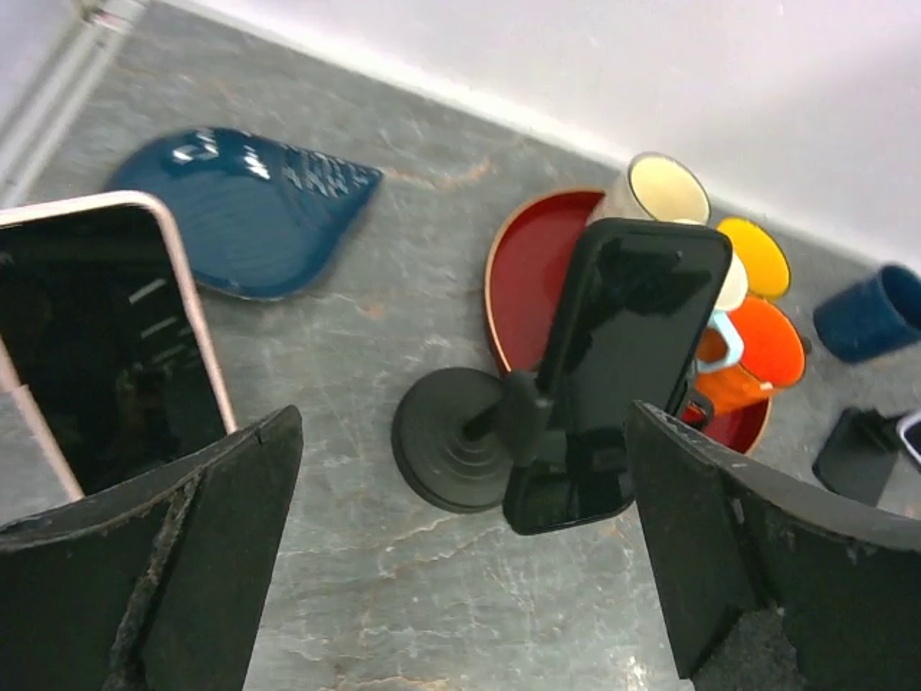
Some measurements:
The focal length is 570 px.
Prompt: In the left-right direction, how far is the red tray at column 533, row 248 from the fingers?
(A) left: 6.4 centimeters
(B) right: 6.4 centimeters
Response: (B) right: 6.4 centimeters

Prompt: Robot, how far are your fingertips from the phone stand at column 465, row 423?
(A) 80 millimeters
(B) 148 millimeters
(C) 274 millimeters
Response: (C) 274 millimeters

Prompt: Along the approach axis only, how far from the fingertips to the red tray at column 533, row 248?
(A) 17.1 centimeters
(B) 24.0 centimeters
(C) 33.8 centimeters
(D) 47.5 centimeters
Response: (C) 33.8 centimeters

